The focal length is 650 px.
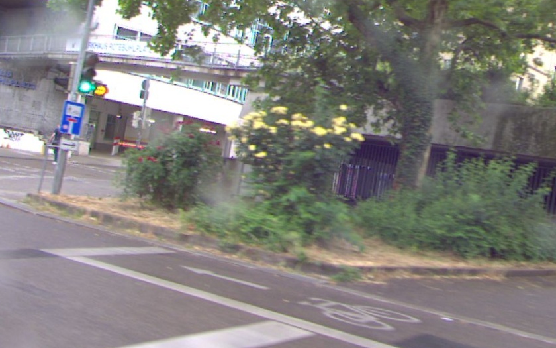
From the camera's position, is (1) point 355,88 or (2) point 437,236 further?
(1) point 355,88

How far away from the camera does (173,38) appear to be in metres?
18.6

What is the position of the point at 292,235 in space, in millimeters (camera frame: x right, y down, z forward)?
(242, 906, 10020)

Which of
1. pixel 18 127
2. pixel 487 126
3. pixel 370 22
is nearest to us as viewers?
pixel 370 22

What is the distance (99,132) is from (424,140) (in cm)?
4090

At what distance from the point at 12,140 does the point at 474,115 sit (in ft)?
94.0

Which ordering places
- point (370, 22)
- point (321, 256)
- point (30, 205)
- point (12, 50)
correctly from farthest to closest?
point (12, 50), point (370, 22), point (30, 205), point (321, 256)

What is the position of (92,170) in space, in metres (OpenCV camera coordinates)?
(-8.51, -0.19, 32.37)

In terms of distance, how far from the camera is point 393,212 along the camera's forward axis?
13577mm

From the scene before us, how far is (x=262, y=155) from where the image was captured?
10.9 meters

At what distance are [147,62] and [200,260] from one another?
21.5 meters

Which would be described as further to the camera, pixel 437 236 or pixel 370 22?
pixel 370 22

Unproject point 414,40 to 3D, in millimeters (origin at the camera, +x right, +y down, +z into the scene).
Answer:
(3898, -3644, 18198)

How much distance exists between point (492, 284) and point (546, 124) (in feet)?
34.9

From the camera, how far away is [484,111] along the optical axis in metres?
21.1

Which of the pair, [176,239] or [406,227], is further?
[406,227]

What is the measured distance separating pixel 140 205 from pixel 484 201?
7.39 metres

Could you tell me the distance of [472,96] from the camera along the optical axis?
62.8 feet

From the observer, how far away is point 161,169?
1308 cm

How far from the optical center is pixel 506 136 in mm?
20297

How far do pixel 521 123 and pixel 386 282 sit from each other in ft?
42.5

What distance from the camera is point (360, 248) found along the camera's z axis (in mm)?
10546

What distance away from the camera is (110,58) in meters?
31.8
